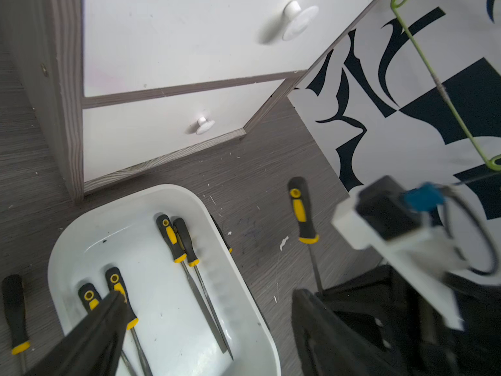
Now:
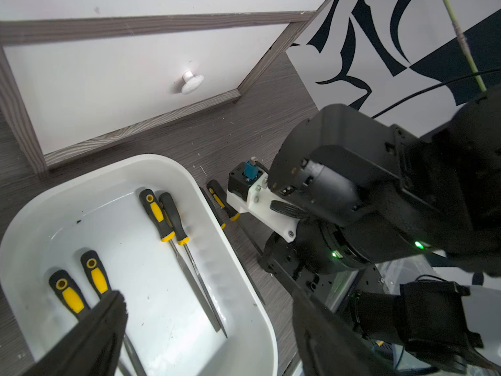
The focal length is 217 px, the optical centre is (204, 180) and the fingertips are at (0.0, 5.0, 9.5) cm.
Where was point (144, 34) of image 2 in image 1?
[172, 95]
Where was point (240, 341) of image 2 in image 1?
[245, 363]
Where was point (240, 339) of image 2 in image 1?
[245, 361]
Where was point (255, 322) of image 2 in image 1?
[259, 342]
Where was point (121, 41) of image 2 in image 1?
[155, 101]
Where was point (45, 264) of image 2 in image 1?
[76, 277]
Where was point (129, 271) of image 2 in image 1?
[146, 288]
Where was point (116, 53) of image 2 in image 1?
[151, 109]
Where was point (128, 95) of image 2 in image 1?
[153, 136]
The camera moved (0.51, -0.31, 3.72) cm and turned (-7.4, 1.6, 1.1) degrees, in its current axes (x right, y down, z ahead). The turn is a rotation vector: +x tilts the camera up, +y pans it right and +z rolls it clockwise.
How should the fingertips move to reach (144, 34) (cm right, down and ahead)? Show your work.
Match in image 1: (172, 95)
Lens distortion: small
Corrected for the turn = (172, 95) rotated by (7.4, -1.6, -1.1) degrees = (162, 61)
Shift in y = 61 − 34 = 27 px
Pixels from centre = 61 − 180 = -119 px
Depth = (focal length × move down − pixels from centre × move ahead) / shift = (217 × (-0.31) − (-119) × 3.72) / 27 = (-67.27 − (-442.68)) / 27 = 375.41 / 27 = 13.9 cm
Right of the camera ≈ -3.9 cm
Down from the camera ≈ -8.7 cm
From the fingertips = (right, down, depth) − fingertips = (-3.9, -8.7, 13.9) − (0.0, 5.0, 9.5) = (-3.9, -13.7, 4.4) cm
Between the fingers? no
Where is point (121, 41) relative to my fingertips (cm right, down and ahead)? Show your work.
Match in image 1: (155, 101)
Lens distortion: small
Corrected for the turn = (155, 101) rotated by (7.4, -1.6, -1.1) degrees = (144, 68)
Shift in y = 68 − 41 = 27 px
Pixels from centre = 68 − 180 = -112 px
Depth = (focal length × move down − pixels from centre × move ahead) / shift = (217 × (-0.31) − (-112) × 3.72) / 27 = (-67.27 − (-416.64)) / 27 = 349.37 / 27 = 12.9 cm
Right of the camera ≈ -5.0 cm
Down from the camera ≈ -7.7 cm
From the fingertips = (right, down, depth) − fingertips = (-5.0, -7.7, 12.9) − (0.0, 5.0, 9.5) = (-5.0, -12.7, 3.4) cm
Between the fingers? no
